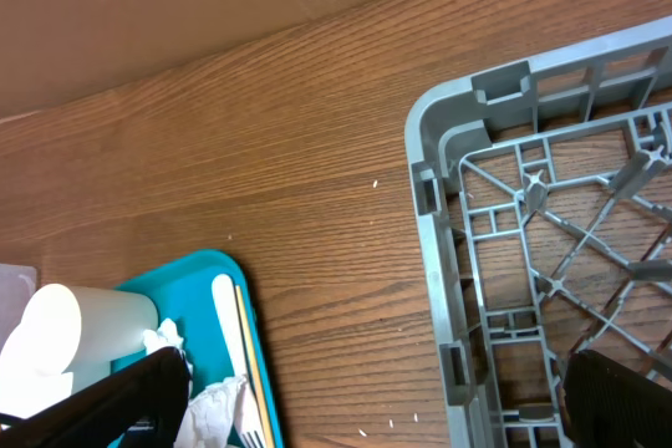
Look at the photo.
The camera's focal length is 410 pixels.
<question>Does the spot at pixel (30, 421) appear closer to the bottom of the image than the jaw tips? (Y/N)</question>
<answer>Y</answer>
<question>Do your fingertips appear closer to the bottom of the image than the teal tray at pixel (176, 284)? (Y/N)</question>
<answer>Y</answer>
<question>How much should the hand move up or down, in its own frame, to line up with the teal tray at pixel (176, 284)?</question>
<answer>15.0 cm down</answer>
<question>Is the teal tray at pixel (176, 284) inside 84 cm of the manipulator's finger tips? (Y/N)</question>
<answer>Y</answer>
